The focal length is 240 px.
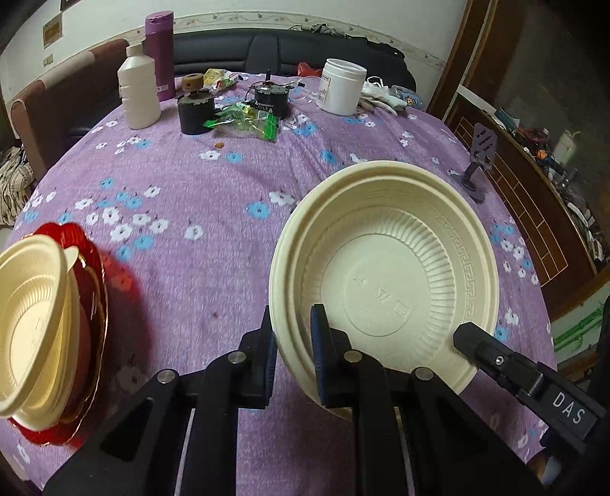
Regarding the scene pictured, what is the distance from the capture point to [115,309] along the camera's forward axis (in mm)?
156

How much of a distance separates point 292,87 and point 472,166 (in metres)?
0.35

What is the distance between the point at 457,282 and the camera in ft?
0.44

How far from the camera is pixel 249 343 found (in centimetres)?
8.8

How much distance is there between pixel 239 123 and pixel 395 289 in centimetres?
29.6

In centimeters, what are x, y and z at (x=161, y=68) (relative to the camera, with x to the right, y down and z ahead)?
(-27.5, -37.8, 31.9)

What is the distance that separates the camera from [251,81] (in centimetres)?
44.8

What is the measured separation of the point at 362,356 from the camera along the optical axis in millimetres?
77

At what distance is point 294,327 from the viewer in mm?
97

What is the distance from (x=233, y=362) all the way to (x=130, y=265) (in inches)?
6.62

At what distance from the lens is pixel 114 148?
10.72 inches

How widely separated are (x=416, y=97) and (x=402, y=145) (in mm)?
896

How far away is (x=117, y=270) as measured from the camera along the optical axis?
17.5 centimetres

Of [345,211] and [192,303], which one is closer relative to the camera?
[345,211]

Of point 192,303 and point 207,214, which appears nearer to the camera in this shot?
point 192,303

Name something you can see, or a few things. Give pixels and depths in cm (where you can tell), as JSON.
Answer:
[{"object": "white tub", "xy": [342, 92], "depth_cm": 36.6}, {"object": "purple flowered cloth", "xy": [183, 183], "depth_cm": 24.8}, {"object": "cream bowl", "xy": [385, 275], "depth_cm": 15.1}, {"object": "purple flask", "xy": [160, 53]}, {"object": "white bottle", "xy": [138, 95], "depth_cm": 26.4}, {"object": "red plate", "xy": [97, 290], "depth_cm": 13.1}]

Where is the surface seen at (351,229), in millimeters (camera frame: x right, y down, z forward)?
(38, -13, 150)

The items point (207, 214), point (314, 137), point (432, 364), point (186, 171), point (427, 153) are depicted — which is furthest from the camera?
point (427, 153)
